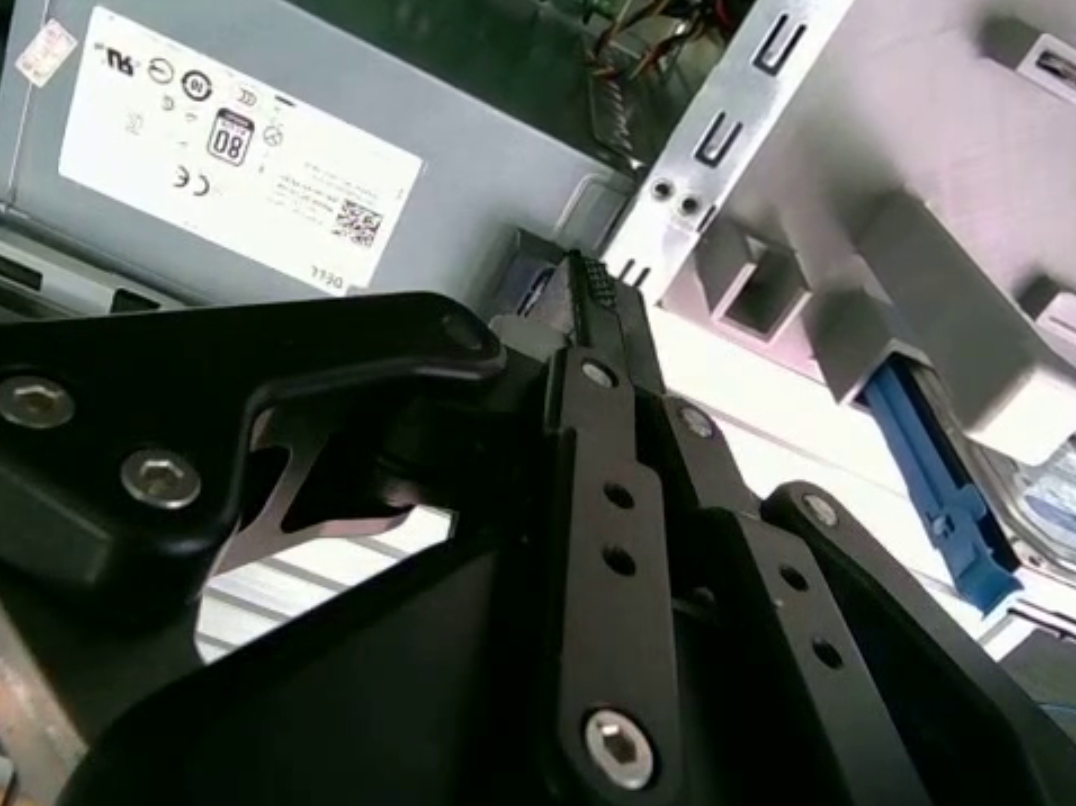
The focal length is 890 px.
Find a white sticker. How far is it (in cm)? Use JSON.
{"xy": [178, 138], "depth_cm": 20.4}
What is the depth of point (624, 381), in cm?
12.3
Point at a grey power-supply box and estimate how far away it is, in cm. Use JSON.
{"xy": [264, 100], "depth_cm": 19.9}
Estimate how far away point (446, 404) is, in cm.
10.9
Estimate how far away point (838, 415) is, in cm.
42.7
